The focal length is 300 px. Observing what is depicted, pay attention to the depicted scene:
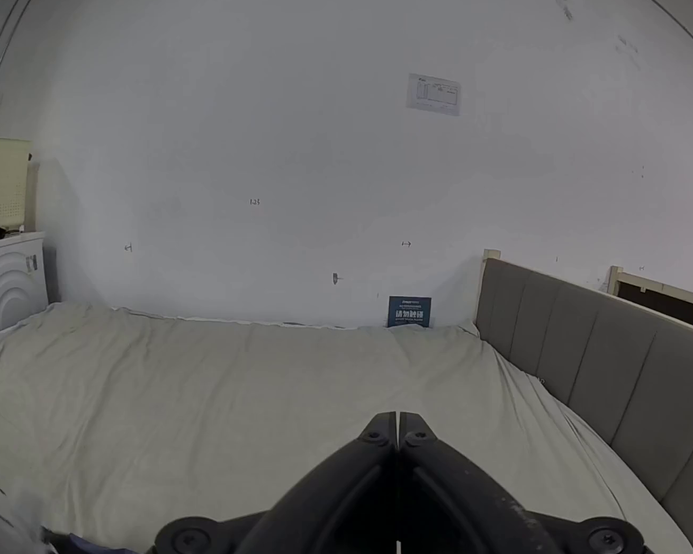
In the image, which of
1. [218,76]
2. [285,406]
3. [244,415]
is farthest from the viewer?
[218,76]

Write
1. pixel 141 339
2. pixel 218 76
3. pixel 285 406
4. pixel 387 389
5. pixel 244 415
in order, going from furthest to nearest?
pixel 218 76 > pixel 141 339 > pixel 387 389 > pixel 285 406 > pixel 244 415

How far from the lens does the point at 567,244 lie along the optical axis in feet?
3.81

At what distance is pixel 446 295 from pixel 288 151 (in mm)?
872

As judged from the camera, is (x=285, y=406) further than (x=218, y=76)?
No

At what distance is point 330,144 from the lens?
1108 millimetres

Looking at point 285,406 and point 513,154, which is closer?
point 285,406

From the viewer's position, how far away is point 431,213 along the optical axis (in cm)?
115.2

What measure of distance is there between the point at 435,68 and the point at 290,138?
26.47 inches

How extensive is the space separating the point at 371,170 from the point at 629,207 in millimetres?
1430

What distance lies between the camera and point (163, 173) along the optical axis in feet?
3.70

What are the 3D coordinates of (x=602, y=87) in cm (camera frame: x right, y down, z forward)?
(130.3, -106.3, 98.7)

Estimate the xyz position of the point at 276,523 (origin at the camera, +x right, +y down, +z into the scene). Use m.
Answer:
(-0.018, 0.051, 0.049)

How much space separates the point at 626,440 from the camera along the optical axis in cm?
31.1

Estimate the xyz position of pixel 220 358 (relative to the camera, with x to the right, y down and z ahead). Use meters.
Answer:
(-0.375, 0.231, 0.822)

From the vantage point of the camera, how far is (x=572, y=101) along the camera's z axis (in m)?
1.02

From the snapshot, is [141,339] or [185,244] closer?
[141,339]

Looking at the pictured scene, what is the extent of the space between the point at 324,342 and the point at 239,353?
0.28m

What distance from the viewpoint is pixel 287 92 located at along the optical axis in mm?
1068

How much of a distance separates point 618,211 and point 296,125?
1650 millimetres

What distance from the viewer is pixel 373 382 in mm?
732

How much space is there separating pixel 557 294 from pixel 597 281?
3.185 ft

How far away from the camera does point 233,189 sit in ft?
3.75
